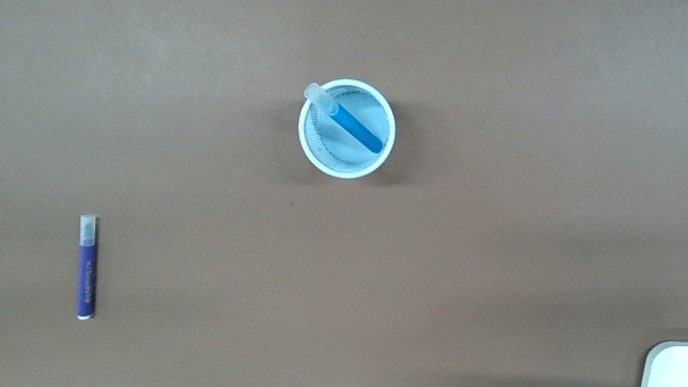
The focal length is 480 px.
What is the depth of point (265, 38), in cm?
51.3
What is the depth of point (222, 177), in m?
0.55
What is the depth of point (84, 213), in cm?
56.2
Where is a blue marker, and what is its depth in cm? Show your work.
Position in the image: (86, 283)
Endpoints: (85, 319), (89, 215)
Apparent span = √((89 − 85)² + (319 − 215)²) = 104 px
True span ≈ 13.0 cm
Distance from the camera = focal length × true span / apparent span = 480 × 13.0 / 104 = 60.0 cm
